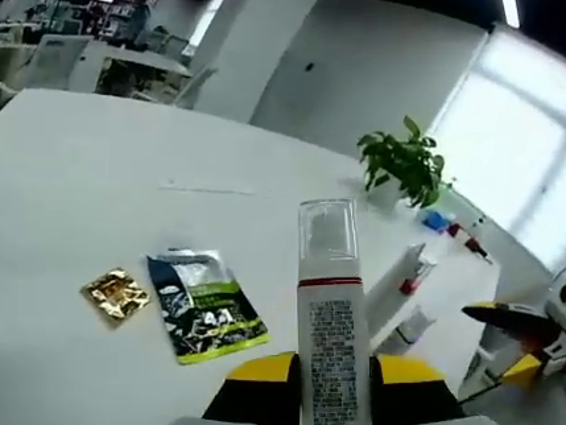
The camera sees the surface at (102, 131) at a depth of 56 cm.
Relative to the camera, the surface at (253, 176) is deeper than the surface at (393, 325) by 30 cm.
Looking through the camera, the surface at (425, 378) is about 7 cm away.
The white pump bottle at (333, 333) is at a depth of 10 cm.
